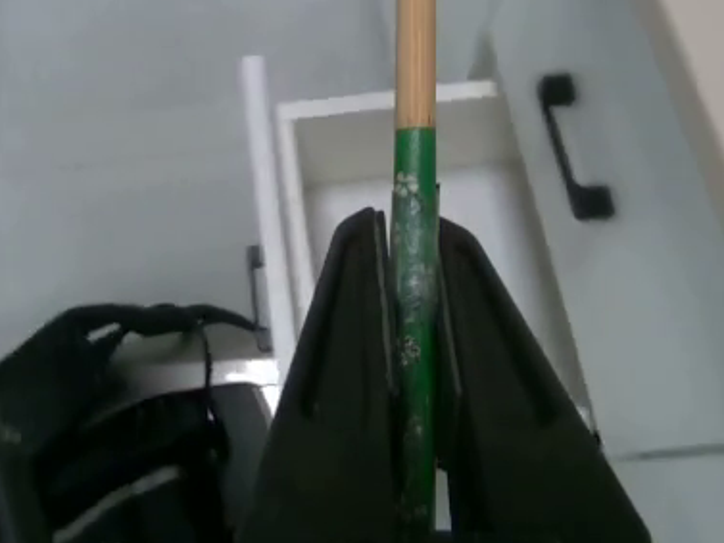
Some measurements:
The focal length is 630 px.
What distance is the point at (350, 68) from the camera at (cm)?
116.1 cm
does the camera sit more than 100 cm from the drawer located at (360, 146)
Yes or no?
No
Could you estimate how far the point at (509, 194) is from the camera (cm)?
70.2 cm
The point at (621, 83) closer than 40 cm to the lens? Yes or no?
Yes
